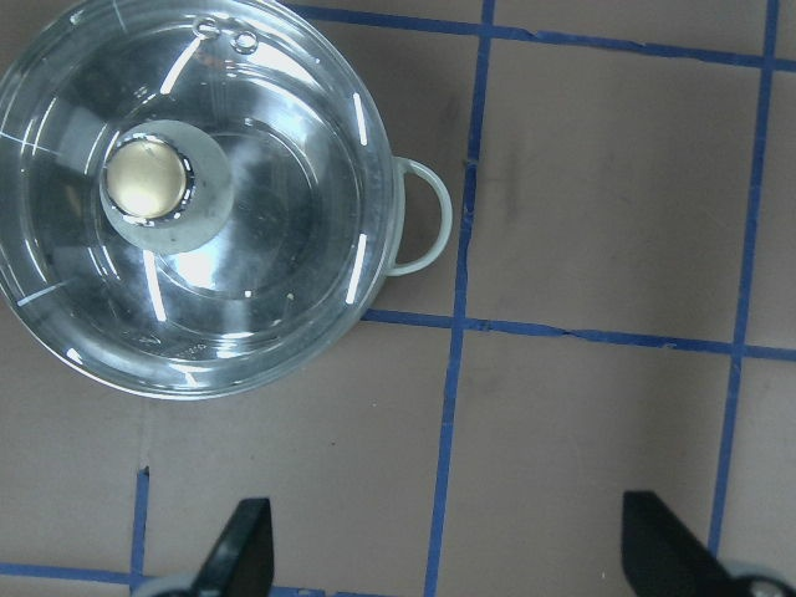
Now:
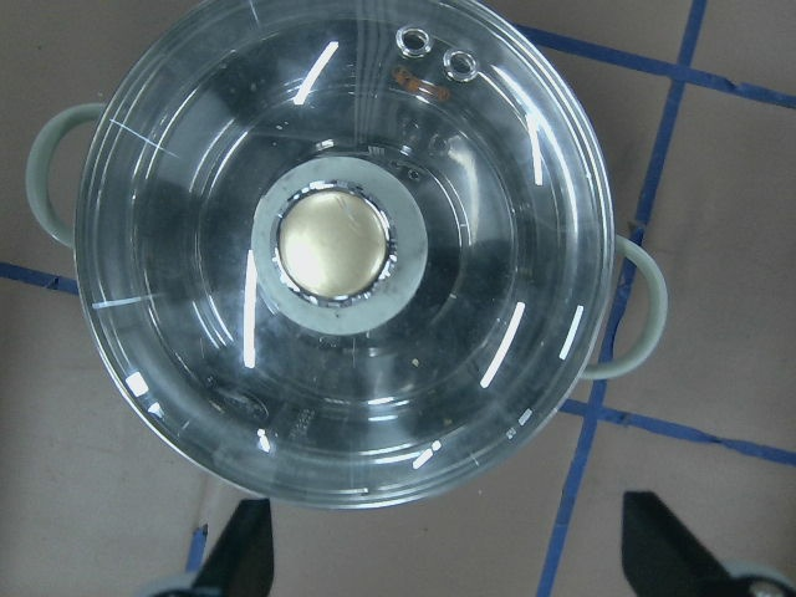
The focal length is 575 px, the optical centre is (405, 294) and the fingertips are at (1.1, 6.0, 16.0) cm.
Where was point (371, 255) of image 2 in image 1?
[175, 183]
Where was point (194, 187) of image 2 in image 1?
[88, 170]
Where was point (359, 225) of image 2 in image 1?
[162, 162]
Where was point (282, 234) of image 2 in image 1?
[108, 179]
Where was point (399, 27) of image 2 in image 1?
[193, 21]
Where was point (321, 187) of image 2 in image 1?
[130, 139]
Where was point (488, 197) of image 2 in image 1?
[319, 146]
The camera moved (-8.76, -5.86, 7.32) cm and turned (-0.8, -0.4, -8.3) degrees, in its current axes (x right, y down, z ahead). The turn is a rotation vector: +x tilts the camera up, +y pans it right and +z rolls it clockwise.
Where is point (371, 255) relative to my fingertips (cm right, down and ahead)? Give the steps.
In image 1: (175, 183)
Lens distortion: small
Corrected for the turn = (175, 183) rotated by (0.8, 0.4, 8.3) degrees = (198, 143)
Shift in x = 198 - 371 = -173 px
Pixels from centre = 198 - 405 = -207 px
Depth = (focal length · move right - pixels from centre · move ahead) / shift = (575 · (-8.76) - (-207) · 7.32) / (-173) = (-5037 - (-1515.24)) / (-173) = -3521.76 / (-173) = 20.4 cm
Right of the camera = (x - centre x) · depth / focal length = (371 - 405) · 20.4 / 575 = -1.2 cm
Down from the camera = (y - centre y) · depth / focal length = (255 - 294) · 20.4 / 575 = -1.4 cm
Offset = (right, down, depth) - fingertips = (-1.2, -1.4, 20.4) - (1.1, 6.0, 16.0) = (-2.3, -7.4, 4.4) cm
Is that point where the fingertips would close? no
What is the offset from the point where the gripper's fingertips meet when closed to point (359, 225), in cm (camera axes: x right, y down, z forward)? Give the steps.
In image 1: (162, 162)
Lens distortion: small
Corrected for the turn = (162, 162) rotated by (0.8, 0.4, 8.3) degrees = (188, 120)
Shift in x = 188 - 359 = -171 px
Pixels from centre = 188 - 405 = -217 px
Depth = (focal length · move right - pixels from centre · move ahead) / shift = (575 · (-8.76) - (-217) · 7.32) / (-171) = (-5037 - (-1588.44)) / (-171) = -3448.56 / (-171) = 20.2 cm
Right of the camera = (x - centre x) · depth / focal length = (359 - 405) · 20.2 / 575 = -1.6 cm
Down from the camera = (y - centre y) · depth / focal length = (225 - 294) · 20.2 / 575 = -2.4 cm
Offset = (right, down, depth) - fingertips = (-1.6, -2.4, 20.2) - (1.1, 6.0, 16.0) = (-2.7, -8.4, 4.2) cm
Is that point where the fingertips would close? no
